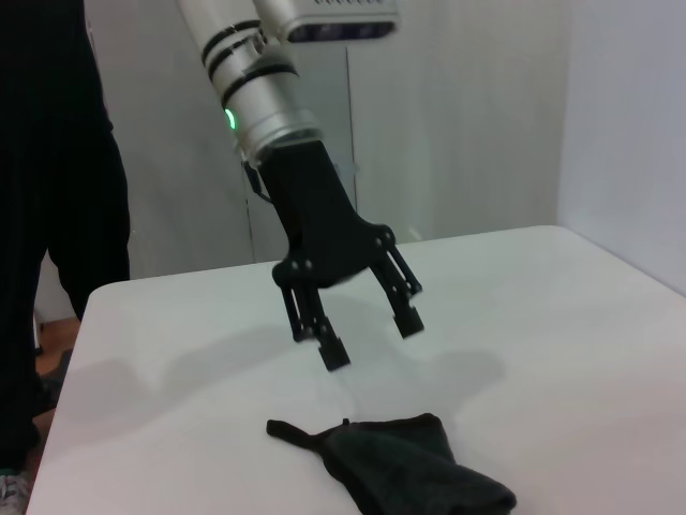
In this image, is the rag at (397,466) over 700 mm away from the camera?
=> no
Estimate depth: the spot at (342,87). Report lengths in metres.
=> 1.921 m
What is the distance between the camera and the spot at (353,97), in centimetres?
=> 194.9 cm
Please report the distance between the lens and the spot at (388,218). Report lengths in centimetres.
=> 184.3 cm
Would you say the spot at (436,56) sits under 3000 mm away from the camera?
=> yes
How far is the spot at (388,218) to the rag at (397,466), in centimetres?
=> 146.3 cm
